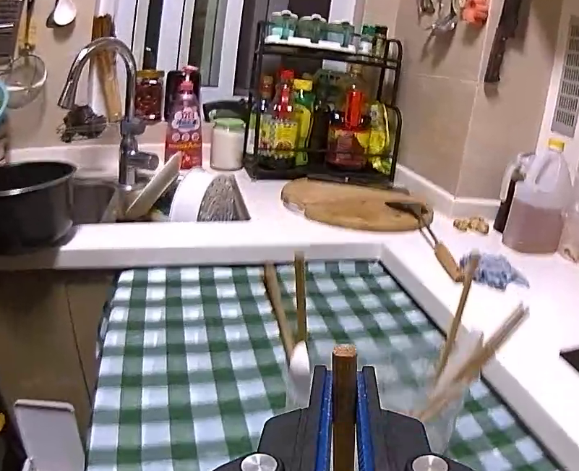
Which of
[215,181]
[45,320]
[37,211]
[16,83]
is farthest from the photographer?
[16,83]

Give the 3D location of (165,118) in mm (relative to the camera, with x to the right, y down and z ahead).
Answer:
(-357, -334, 1209)

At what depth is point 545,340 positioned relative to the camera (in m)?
0.534

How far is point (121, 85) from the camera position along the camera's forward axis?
1167mm

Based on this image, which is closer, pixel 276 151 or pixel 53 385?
pixel 53 385

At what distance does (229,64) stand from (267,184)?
43.9cm

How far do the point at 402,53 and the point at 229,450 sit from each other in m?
1.135

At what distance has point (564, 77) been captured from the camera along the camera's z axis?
2.780 ft

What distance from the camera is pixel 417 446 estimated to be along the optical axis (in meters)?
0.083

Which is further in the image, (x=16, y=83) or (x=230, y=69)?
(x=230, y=69)

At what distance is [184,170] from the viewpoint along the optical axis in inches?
46.93

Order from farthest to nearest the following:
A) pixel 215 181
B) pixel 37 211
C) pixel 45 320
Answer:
pixel 215 181 → pixel 45 320 → pixel 37 211

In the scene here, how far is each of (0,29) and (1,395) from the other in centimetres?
95.7

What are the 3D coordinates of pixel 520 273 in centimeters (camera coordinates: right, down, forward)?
(42.5, 6.7, 74.1)

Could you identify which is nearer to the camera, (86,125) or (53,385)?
(53,385)

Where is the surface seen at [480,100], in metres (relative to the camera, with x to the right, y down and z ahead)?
(0.406, -0.302, 0.875)

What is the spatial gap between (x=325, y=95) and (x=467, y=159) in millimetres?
459

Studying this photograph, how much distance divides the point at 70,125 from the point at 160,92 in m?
0.295

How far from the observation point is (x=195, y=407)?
462 millimetres

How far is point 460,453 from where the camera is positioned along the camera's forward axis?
0.411 metres

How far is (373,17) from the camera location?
1.223 metres

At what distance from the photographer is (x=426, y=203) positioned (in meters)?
1.058

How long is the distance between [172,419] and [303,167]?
2.850 feet
